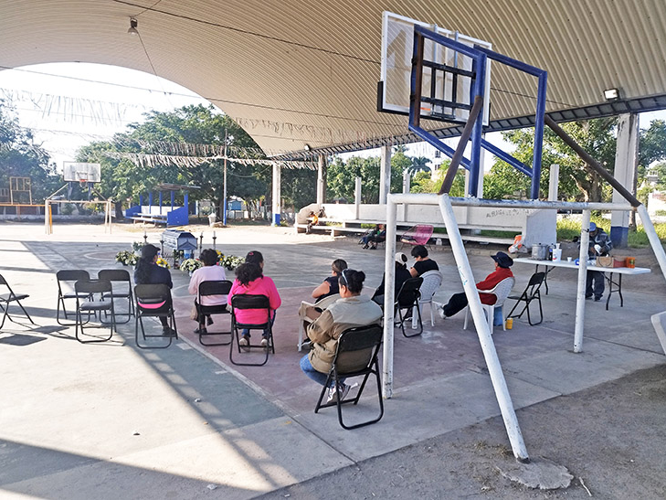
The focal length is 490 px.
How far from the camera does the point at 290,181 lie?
4423 centimetres

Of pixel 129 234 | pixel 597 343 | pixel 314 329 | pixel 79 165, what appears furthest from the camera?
pixel 79 165

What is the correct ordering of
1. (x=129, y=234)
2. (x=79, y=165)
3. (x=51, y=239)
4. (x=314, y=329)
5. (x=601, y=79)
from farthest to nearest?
(x=79, y=165), (x=129, y=234), (x=51, y=239), (x=601, y=79), (x=314, y=329)

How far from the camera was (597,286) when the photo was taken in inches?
360

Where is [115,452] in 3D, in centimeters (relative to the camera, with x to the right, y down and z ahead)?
(-142, 133, 320)

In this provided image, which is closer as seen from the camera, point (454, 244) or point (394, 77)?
point (454, 244)

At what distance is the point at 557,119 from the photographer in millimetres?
17648

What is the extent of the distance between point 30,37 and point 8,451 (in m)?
21.2

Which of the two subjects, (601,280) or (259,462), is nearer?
(259,462)

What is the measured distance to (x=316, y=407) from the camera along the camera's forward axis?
3.85 m

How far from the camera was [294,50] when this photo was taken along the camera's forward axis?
20.7m

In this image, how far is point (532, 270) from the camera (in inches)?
548

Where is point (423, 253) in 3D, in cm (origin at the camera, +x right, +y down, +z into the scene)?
(127, 5, 688)

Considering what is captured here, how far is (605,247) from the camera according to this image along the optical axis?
9.41 metres

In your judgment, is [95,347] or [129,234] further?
[129,234]

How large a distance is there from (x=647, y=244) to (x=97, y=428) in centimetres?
1821

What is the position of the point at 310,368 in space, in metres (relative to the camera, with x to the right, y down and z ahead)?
(-0.18, 0.96, 3.94)

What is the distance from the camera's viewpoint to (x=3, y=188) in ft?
144

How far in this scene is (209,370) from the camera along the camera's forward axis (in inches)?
190

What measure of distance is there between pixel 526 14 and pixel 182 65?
1698cm

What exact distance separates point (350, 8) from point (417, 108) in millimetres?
14266

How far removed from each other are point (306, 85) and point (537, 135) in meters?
20.3

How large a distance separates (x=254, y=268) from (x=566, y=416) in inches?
126
